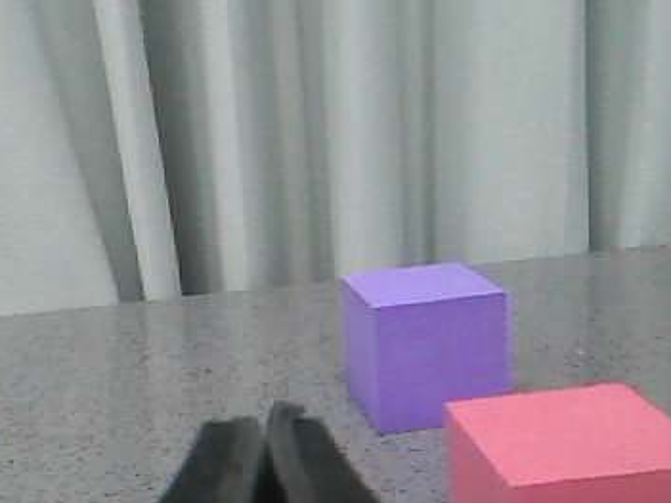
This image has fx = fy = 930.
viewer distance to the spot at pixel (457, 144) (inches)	27.8
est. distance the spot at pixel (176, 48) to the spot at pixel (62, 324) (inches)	8.2
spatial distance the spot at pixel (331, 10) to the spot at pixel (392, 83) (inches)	2.6
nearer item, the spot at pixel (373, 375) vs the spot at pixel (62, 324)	spot at pixel (373, 375)
